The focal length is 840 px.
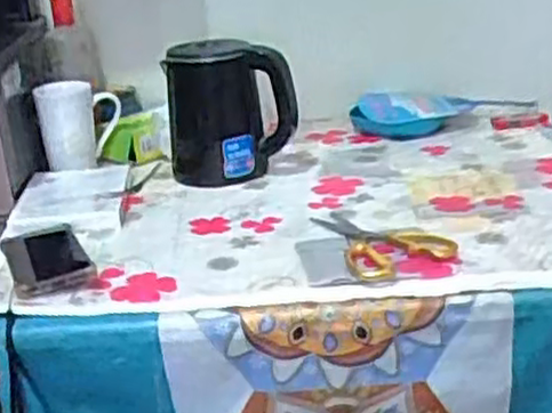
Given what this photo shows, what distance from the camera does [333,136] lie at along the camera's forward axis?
122.7 centimetres

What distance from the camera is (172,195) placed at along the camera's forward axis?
1.060 m

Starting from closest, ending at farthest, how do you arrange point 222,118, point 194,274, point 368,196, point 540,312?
1. point 540,312
2. point 194,274
3. point 368,196
4. point 222,118

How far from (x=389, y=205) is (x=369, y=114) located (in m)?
0.279

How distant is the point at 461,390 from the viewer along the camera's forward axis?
79.3 centimetres

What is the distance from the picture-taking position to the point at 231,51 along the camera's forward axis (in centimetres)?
100.9

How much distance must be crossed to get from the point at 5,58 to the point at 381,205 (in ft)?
1.652

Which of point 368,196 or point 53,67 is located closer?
point 368,196

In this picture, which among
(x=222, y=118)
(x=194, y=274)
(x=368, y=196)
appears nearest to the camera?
(x=194, y=274)

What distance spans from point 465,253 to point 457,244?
0.056ft

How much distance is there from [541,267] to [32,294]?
48.1cm

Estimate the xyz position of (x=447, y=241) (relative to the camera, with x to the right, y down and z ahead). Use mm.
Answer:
(172, 35, 854)

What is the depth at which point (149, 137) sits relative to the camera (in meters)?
1.159

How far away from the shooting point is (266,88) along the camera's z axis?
1.063 m

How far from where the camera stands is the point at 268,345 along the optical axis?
76.8 cm

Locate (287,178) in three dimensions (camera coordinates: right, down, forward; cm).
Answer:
(1.4, -3.6, 108.0)

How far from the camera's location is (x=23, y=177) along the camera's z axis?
104.9 cm

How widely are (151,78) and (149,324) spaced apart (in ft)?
1.906

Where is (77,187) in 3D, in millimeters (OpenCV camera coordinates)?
(-247, -23, 1041)

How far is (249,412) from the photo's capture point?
0.796m

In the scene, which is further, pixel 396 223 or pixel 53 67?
pixel 53 67

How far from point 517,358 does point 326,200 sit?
31.1cm

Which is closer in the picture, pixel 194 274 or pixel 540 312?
pixel 540 312
